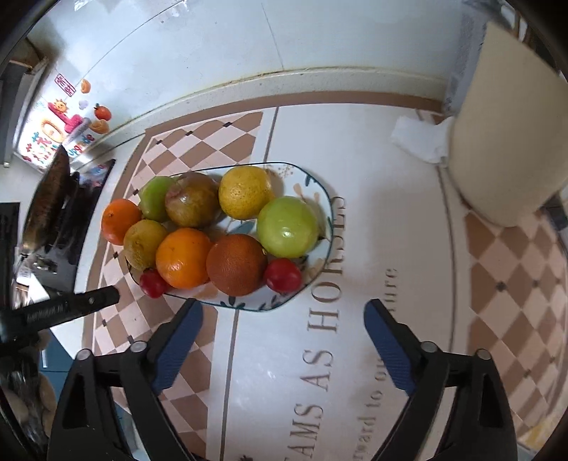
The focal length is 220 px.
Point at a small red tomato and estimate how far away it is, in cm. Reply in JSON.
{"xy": [283, 277], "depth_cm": 17.2}
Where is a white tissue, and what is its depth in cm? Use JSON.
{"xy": [425, 139], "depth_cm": 21.6}
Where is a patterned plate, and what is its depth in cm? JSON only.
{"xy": [290, 179], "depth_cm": 22.6}
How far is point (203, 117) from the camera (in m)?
0.34
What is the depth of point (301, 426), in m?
0.16
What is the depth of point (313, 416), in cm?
16.0
